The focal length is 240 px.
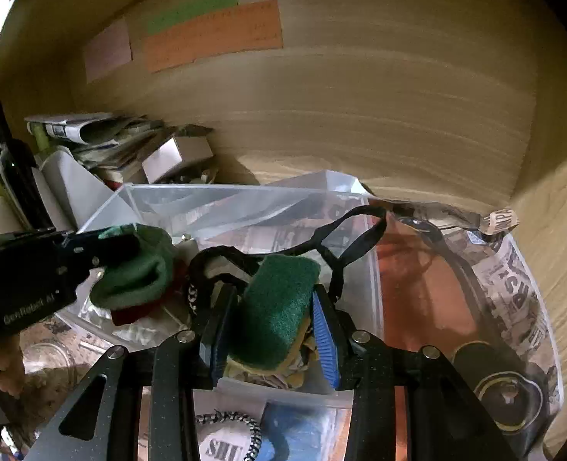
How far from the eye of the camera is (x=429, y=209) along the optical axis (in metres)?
0.272

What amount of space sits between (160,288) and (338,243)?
0.565 feet

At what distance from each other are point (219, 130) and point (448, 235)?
33.8 cm

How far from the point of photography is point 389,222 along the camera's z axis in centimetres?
28.2

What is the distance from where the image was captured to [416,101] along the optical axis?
200mm

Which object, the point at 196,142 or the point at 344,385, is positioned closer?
the point at 344,385

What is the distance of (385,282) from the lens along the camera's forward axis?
8.22 inches

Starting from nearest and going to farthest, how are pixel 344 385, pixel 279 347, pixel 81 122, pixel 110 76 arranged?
1. pixel 344 385
2. pixel 279 347
3. pixel 81 122
4. pixel 110 76

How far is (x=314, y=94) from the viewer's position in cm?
23.4

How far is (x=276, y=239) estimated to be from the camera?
256mm

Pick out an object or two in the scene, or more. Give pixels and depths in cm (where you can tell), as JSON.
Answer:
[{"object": "green cloth", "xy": [138, 275], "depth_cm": 12.7}, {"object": "orange note", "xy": [215, 35], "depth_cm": 20.6}, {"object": "green scrub sponge", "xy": [277, 306], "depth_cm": 10.6}, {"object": "small white box", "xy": [177, 157], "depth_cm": 25.5}, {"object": "clear plastic bag", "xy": [316, 186]}, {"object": "black strap", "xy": [347, 225]}]

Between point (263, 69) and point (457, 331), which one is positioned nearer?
point (457, 331)

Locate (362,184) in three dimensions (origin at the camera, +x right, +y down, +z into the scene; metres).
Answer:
(0.100, -0.057, 0.285)

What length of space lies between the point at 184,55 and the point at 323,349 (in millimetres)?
343

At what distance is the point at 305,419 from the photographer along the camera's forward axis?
0.123 meters

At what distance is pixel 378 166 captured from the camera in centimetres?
26.5

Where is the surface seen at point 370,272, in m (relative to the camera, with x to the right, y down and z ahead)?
(0.051, 0.024, 0.133)

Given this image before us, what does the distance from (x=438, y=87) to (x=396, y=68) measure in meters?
0.050
